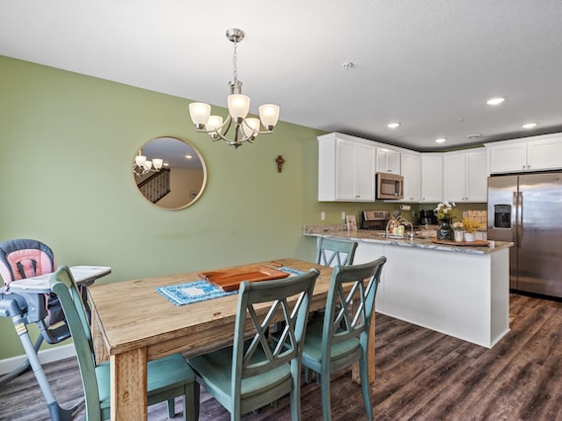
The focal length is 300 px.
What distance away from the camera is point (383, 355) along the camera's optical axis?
2630 millimetres

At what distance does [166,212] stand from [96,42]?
1524mm

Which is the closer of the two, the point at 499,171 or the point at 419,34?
the point at 419,34

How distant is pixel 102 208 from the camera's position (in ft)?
8.56

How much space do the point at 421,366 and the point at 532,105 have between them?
9.71ft

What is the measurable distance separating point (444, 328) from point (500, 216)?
2.37 metres

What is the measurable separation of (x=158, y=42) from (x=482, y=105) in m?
3.26

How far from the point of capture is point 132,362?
1.18 meters

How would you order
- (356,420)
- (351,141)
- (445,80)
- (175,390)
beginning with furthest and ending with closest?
(351,141), (445,80), (356,420), (175,390)

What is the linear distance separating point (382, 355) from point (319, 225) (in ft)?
6.74

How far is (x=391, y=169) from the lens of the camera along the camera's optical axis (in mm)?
4951

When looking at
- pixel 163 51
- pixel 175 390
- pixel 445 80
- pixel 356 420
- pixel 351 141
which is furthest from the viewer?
pixel 351 141

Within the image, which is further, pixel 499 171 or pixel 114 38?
pixel 499 171

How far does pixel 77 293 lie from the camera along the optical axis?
1.44 meters

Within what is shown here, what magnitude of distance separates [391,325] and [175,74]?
325cm

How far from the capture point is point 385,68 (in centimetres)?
246

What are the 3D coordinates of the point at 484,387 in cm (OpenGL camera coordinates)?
(142, -125, -218)

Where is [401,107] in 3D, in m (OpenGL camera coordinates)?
(1.33, 1.15, -3.41)

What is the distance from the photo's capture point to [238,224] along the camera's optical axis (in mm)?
3531

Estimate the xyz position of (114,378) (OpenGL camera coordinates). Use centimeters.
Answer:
(-65, -65, -114)

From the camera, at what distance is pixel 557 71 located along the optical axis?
2.53 meters

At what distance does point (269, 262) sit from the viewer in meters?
2.65

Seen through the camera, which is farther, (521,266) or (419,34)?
(521,266)
